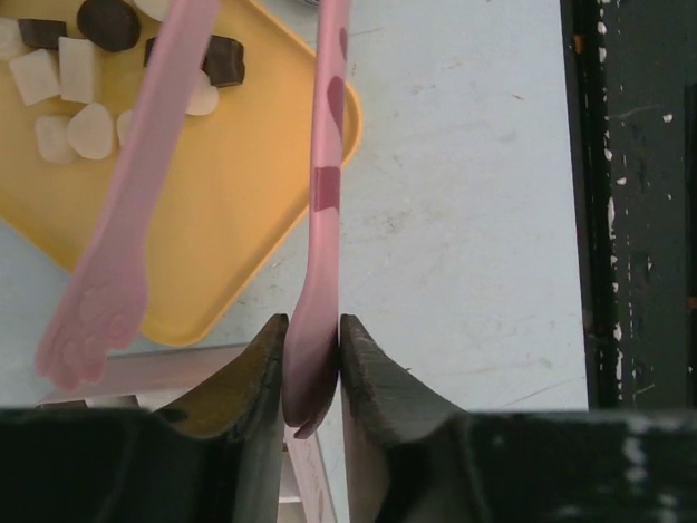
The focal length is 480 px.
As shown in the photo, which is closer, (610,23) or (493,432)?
(493,432)

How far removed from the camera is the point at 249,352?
107mm

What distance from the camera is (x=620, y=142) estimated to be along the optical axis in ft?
0.911

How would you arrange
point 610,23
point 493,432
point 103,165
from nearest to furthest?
point 493,432 → point 610,23 → point 103,165

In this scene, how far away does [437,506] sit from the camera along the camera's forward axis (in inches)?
2.05

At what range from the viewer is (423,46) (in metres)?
0.275

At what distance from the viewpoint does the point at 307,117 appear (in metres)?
0.290

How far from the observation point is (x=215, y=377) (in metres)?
0.092

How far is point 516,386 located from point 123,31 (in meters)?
0.333

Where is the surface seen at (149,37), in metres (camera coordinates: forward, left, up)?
(0.283, 0.121, 0.136)

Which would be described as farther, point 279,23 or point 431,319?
point 431,319

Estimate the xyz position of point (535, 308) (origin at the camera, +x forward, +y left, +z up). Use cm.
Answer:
(31.3, -11.9, -3.0)

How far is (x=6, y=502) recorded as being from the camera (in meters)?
0.029

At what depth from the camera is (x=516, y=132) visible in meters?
0.284

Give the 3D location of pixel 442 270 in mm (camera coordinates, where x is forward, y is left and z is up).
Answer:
(312, -59, -6)

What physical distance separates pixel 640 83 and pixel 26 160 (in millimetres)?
385

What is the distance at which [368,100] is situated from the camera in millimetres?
287

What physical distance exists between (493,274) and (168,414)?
0.869 ft

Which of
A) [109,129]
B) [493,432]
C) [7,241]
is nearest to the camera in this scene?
[493,432]

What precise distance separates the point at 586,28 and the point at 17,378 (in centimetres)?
47.0

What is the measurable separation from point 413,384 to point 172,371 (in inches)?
10.49

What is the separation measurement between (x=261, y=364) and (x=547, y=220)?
0.802ft
